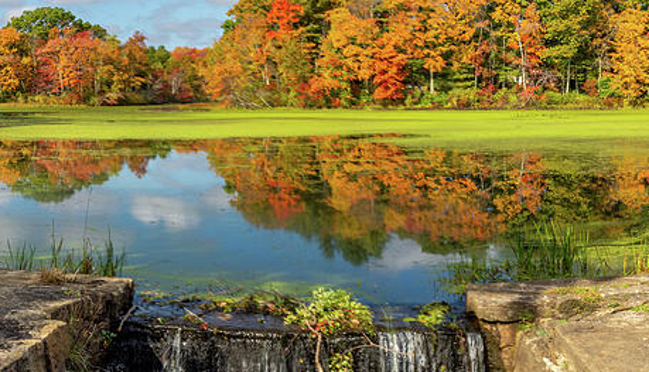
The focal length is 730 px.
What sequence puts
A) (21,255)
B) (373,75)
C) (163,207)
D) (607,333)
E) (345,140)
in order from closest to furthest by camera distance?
(607,333) < (21,255) < (163,207) < (345,140) < (373,75)

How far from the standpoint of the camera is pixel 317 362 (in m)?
5.47

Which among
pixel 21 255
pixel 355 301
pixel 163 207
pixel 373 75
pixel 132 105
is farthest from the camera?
pixel 132 105

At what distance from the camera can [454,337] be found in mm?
5855

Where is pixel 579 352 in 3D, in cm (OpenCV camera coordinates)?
(163, 106, 485)

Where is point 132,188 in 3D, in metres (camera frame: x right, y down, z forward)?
(-3.47, 0.04, 13.07)

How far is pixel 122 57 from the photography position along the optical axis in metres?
56.5

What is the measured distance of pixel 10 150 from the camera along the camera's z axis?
1884 centimetres

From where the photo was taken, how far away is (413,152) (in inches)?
730

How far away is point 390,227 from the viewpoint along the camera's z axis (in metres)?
9.80

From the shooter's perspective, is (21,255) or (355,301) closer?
(355,301)

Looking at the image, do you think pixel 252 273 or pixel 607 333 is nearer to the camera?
pixel 607 333

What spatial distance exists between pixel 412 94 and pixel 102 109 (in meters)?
20.3

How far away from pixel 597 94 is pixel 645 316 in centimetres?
4217

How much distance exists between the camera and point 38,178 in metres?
13.8

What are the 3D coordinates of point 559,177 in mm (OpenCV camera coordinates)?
(4368, -181, 13779)

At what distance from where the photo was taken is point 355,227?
32.1ft

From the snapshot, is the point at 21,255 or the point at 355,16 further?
the point at 355,16

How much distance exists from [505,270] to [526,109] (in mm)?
35303

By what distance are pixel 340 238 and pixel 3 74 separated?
5376cm

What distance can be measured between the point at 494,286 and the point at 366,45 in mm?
37130

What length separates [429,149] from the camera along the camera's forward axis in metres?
19.2

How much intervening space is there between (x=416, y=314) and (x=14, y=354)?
10.8 ft
